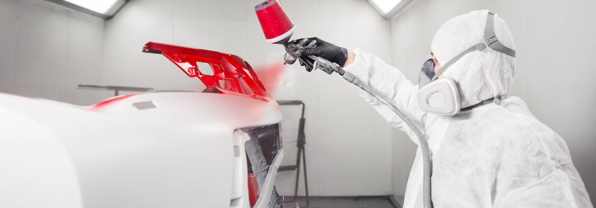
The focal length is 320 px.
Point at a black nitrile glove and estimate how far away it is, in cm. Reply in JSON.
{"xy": [323, 51], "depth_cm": 98.9}
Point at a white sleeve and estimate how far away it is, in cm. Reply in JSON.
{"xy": [387, 90], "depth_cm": 101.8}
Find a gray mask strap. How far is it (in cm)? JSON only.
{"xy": [458, 58], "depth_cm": 81.6}
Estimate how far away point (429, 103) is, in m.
0.831
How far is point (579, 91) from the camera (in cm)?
87.6
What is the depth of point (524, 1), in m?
1.025
